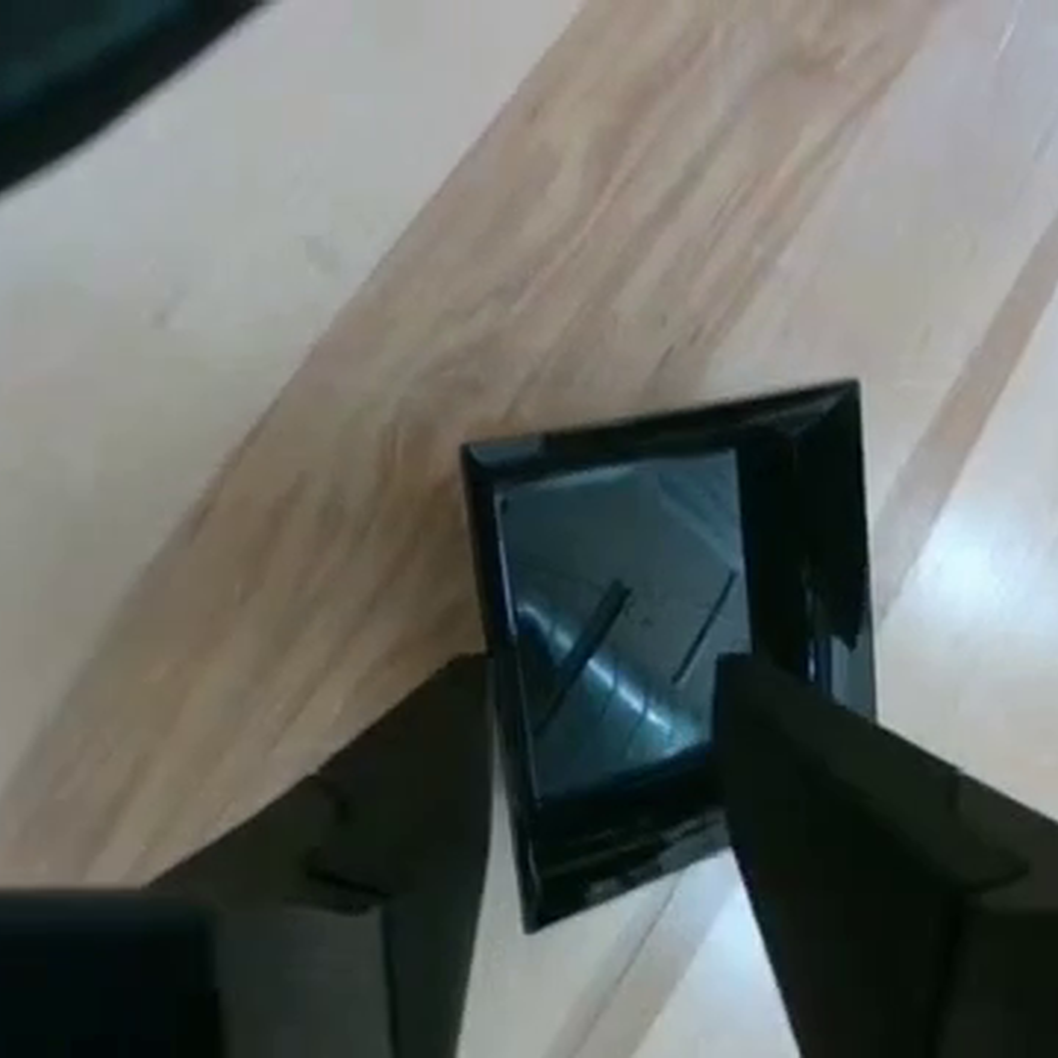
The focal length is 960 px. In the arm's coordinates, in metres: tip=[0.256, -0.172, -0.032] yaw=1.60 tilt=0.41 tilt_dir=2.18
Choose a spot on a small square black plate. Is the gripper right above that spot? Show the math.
Small square black plate: pixel (671, 630)
Where the gripper would land: (560, 671)
Gap right in the image ≈ 0.017 m
Gap up in the image ≈ 0.004 m
Image right, in the arm's axes = (cos(yaw), sin(yaw)) = (cos(1.60), sin(1.60)) = (-0.029, 1.000)
Image up, in the arm's axes = (-sin(yaw), cos(yaw)) = (-1.000, -0.029)
Move = gap right * image right + gap up * image up = 0.017 * (-0.029, 1.000) + 0.004 * (-1.000, -0.029) = (-0.004, 0.017) m
Goal = tip + move = (0.256, -0.172) + (-0.004, 0.017) = (0.252, -0.155) m
Distance to move = sqrt((-0.004)^2 + 0.017^2) = 0.017 m
Lined up (within 0.02 m)? 0.017 < 0.02, so yes
